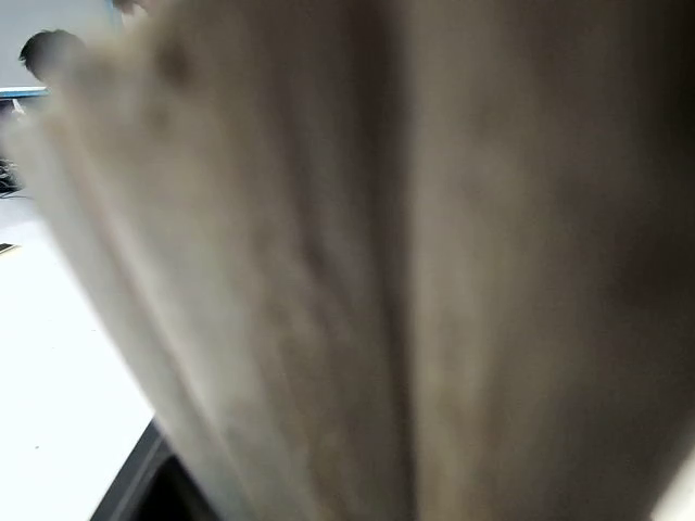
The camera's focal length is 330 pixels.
Can you tell how far point (240, 109) is from the camera, in centimetres? Just the number.
5.3
How far does point (265, 279) sit from point (494, 469), in centimetres? Just the number.
5.2
How distant is point (240, 109) from point (276, 143), in centimetres? Just the number.
0.8
Estimate depth: point (494, 469). In centimetres, please. Just the number.
5.7
Please estimate how far point (192, 121) lies from point (584, 486). In centimetres, please. Just the number.
8.8
what is distance of point (276, 143) to the camera
In centimetres, please. Just the number.
5.3
How far from the camera would you say point (584, 486) is, in centimetres? Just the number.
5.4
please estimate depth for point (265, 279)
In centimetres, please. Just the number.
5.7
